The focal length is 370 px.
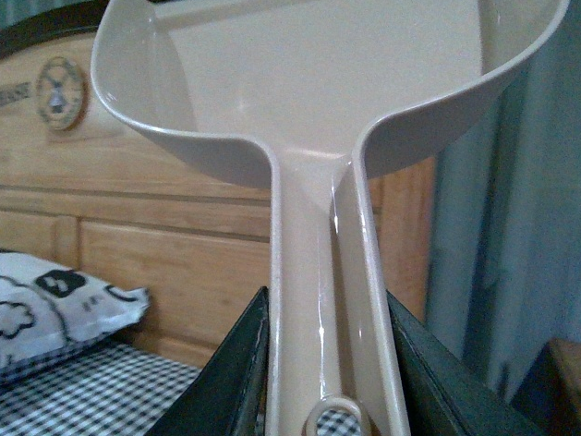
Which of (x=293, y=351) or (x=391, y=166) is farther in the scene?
(x=391, y=166)

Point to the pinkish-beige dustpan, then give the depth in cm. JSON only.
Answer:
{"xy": [328, 79], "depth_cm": 20.4}

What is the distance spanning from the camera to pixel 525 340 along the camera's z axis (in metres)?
0.78

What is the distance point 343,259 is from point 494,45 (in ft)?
0.47

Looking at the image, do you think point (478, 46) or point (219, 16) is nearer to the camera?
point (478, 46)

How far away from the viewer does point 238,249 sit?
25.41 inches

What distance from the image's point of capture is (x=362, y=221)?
9.4 centimetres

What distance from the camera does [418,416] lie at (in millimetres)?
69

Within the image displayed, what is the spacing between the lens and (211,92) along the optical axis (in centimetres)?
22.6

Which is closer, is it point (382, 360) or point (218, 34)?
point (382, 360)

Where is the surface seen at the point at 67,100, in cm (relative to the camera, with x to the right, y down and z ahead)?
(-44.8, -23.7, 73.8)

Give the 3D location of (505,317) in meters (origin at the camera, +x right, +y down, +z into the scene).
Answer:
(0.473, 0.218, 0.801)

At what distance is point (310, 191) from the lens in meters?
0.12

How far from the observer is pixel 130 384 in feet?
1.92

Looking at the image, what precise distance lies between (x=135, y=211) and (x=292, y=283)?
2.198 ft

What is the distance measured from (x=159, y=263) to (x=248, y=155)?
0.62 meters

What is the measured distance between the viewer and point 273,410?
74mm

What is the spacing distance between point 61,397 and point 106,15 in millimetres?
544
